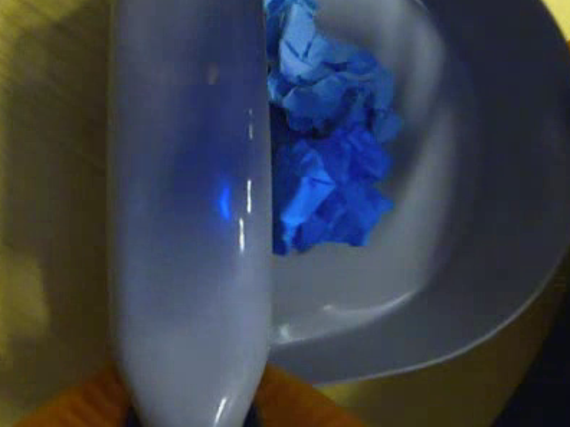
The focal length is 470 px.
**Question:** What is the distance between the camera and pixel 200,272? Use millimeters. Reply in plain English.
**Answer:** Pixel 200,272 appears at a camera distance of 97 mm.

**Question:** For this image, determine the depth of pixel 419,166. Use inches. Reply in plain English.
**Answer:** Pixel 419,166 sits 7.4 in from the camera.

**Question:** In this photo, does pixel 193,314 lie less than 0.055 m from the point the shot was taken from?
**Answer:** no

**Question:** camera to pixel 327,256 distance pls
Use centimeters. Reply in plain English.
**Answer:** The estimated depth of pixel 327,256 from the camera is 17.3 cm.

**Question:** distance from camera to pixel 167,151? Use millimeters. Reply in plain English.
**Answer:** Seen from the camera, pixel 167,151 lies at a depth of 94 mm.

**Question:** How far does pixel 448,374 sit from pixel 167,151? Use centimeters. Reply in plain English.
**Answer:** Straight-line distance, pixel 167,151 to pixel 448,374: 20.5 cm.

